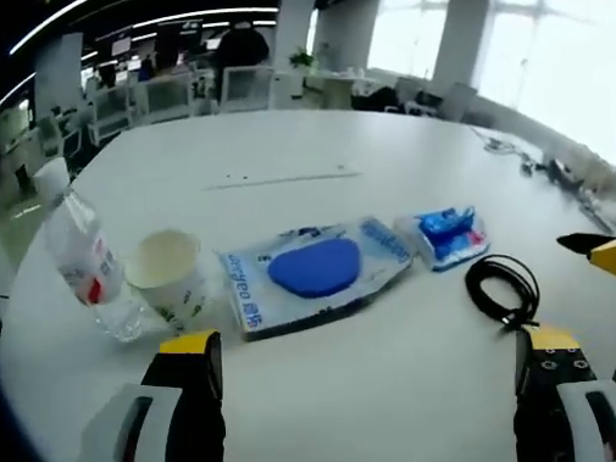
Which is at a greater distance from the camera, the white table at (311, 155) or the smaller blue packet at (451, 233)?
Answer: My answer is the white table.
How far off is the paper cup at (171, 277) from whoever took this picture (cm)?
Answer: Estimated at 17.6 centimeters.
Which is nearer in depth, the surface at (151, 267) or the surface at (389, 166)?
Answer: Pretty sure it's the surface at (151, 267).
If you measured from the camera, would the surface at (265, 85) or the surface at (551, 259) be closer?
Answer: It looks like the surface at (551, 259) is nearer.
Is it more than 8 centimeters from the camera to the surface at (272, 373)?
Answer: yep
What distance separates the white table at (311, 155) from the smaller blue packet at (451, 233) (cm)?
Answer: Straight line: 35.5 centimeters.
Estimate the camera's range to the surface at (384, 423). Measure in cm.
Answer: 15.8 centimeters or so.
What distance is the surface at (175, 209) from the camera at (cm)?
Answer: Approximately 38.2 centimeters.
